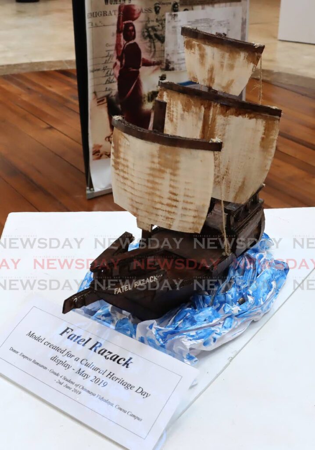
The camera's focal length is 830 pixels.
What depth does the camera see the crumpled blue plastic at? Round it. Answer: about 1.4 meters
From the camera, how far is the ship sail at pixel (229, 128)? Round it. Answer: about 1.4 meters
